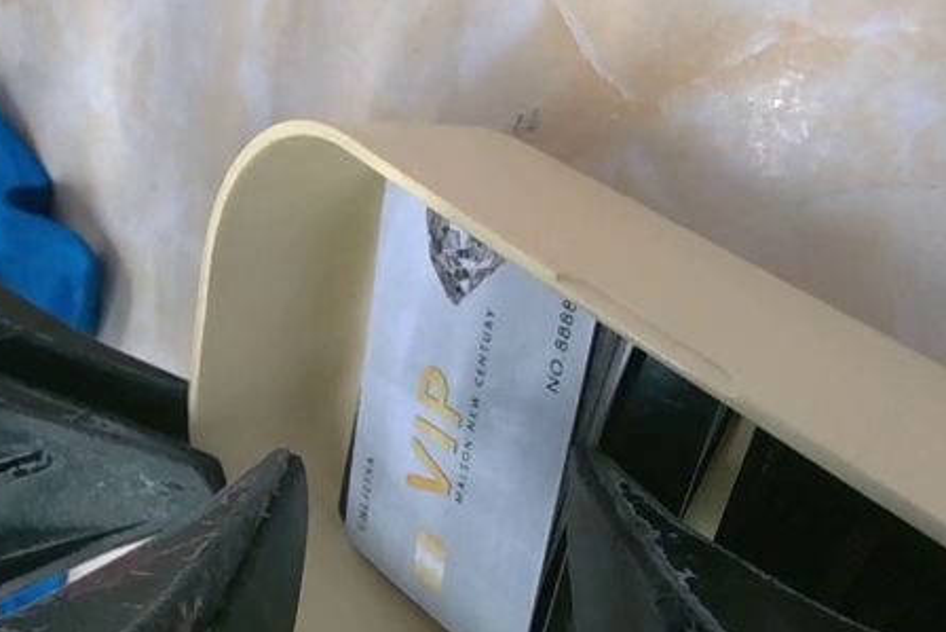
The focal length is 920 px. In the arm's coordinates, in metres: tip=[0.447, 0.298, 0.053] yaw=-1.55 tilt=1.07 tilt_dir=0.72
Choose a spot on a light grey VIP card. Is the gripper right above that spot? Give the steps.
Light grey VIP card: at (480, 337)
Spot straight below the gripper: (494, 451)
Error right in the image ≈ -0.002 m
Error up in the image ≈ 0.020 m
Image right, in the arm's axes = (cos(yaw), sin(yaw)) = (cos(-1.55), sin(-1.55)) = (0.021, -1.000)
Image up, in the arm's axes = (-sin(yaw), cos(yaw)) = (1.000, 0.021)
Move = error right × image right + error up × image up = -0.002 × (0.021, -1.000) + 0.020 × (1.000, 0.021) = (0.020, 0.002) m
Target = tip + move = (0.447, 0.298) + (0.020, 0.002) = (0.467, 0.300) m
Distance to move = √(0.020² + 0.002²) = 0.02010 m
Lined up (within 0.02 m)? 0.02010 ≥ 0.02, so no
